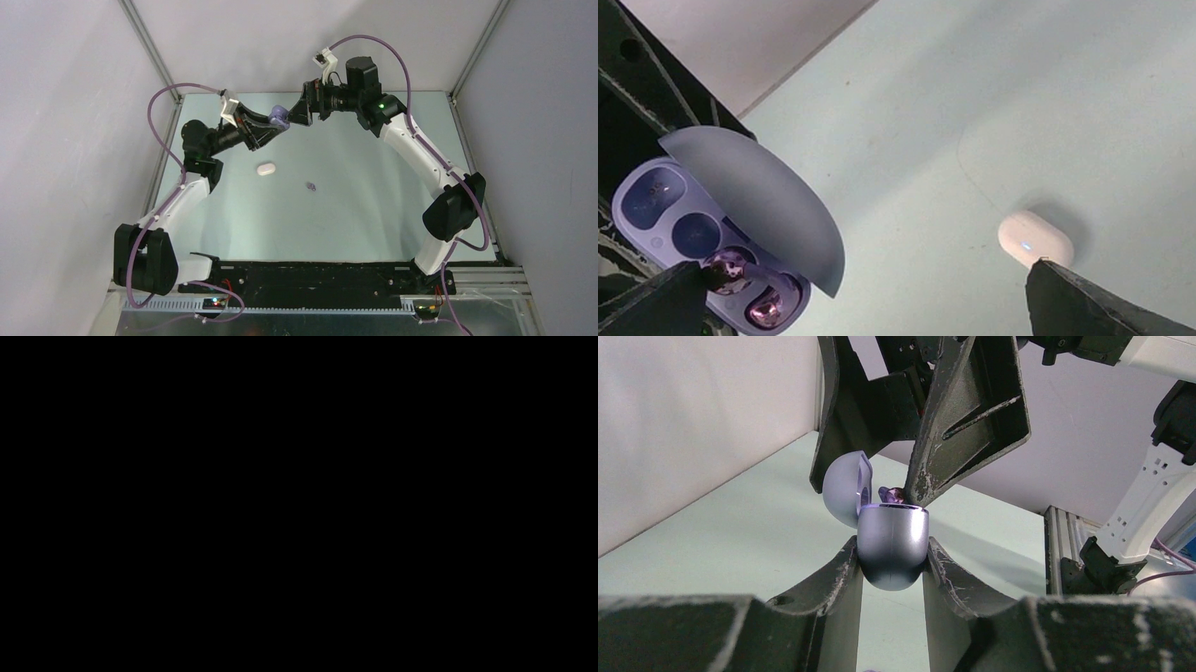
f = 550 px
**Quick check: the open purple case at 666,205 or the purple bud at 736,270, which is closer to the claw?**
the purple bud

